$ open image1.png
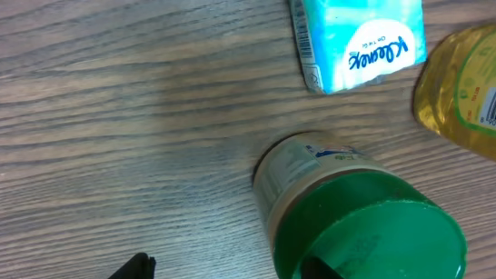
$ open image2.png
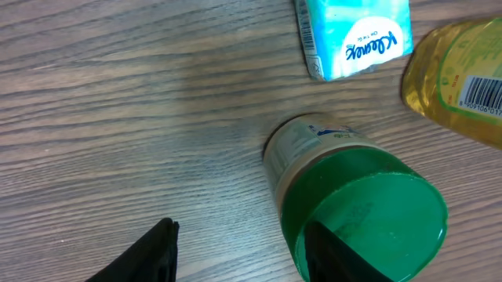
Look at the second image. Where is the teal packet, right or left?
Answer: right
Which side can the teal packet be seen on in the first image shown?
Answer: right
